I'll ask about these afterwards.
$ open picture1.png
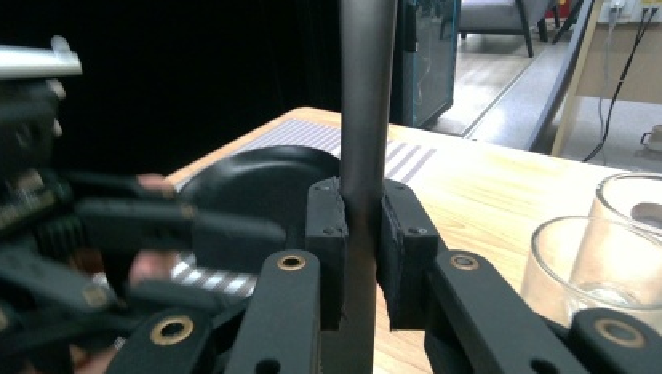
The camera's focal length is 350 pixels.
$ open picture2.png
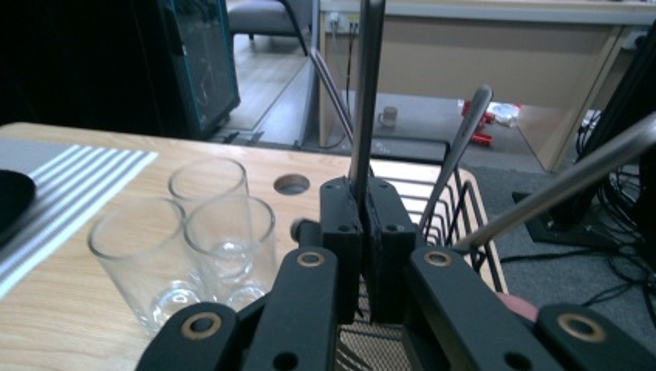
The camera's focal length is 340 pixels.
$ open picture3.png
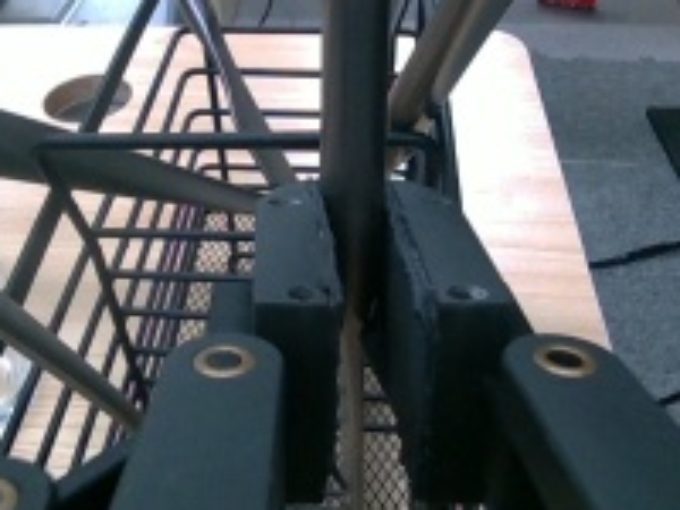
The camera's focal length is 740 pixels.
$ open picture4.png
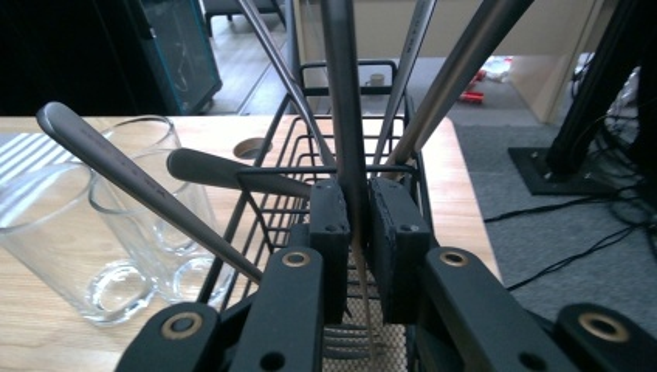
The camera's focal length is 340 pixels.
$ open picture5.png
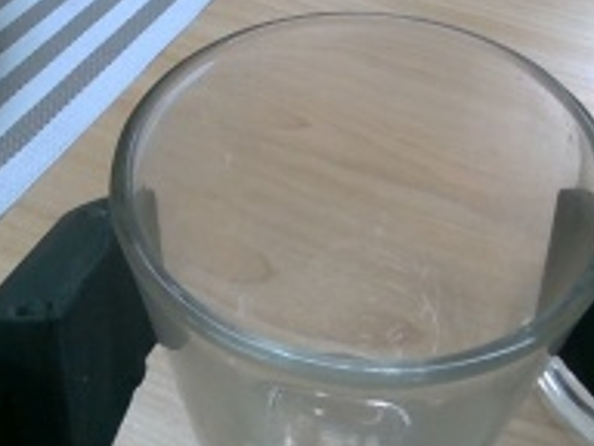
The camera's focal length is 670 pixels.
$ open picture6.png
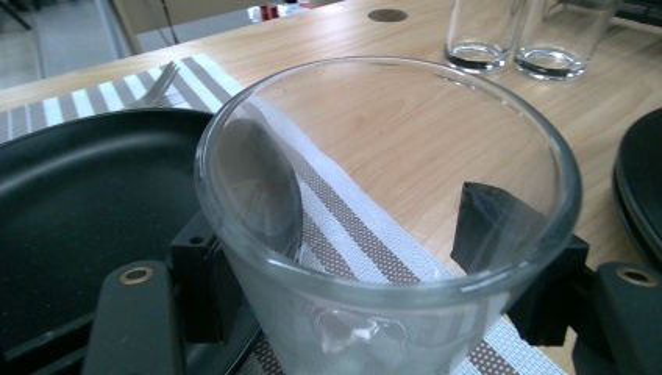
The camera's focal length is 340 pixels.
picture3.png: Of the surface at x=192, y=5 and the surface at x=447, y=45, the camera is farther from the surface at x=192, y=5.
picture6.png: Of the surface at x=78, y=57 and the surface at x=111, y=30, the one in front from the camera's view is the surface at x=111, y=30.
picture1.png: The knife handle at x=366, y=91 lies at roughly 7.5 cm from the camera.
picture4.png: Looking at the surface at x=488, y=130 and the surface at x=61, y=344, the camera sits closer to the surface at x=61, y=344.
